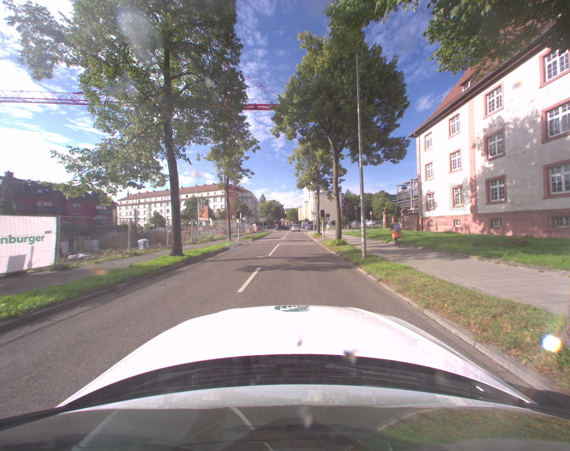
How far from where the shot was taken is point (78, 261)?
27.5ft

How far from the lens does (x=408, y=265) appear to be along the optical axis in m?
6.74

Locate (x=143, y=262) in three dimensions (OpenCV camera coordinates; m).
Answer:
(-6.48, 1.67, 9.50)

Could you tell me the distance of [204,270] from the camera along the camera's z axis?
8010mm

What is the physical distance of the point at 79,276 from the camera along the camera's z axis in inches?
270

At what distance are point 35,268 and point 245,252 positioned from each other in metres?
8.66

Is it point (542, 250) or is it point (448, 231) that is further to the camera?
point (448, 231)

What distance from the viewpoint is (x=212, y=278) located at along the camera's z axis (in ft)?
21.7

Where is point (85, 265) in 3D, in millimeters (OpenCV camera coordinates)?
(-8433, 1701, 8842)

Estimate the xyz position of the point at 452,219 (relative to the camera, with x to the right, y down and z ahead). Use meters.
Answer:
(15.59, -0.40, 20.28)

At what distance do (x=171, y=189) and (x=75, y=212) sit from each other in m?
65.1

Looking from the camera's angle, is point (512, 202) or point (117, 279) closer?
point (117, 279)

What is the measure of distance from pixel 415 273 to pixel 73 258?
12.3m

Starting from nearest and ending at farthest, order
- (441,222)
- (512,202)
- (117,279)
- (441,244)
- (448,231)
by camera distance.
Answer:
(117,279)
(441,244)
(512,202)
(448,231)
(441,222)

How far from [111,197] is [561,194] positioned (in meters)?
22.7

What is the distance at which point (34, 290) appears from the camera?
5.16 meters

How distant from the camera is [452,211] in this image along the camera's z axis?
20.4m

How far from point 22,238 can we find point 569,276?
49.2 ft

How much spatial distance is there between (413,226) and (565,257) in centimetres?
2186

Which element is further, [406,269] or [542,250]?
[542,250]

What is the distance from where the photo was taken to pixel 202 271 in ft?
25.8

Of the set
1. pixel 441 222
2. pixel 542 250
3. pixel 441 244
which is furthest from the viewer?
pixel 441 222

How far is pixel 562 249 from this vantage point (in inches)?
302
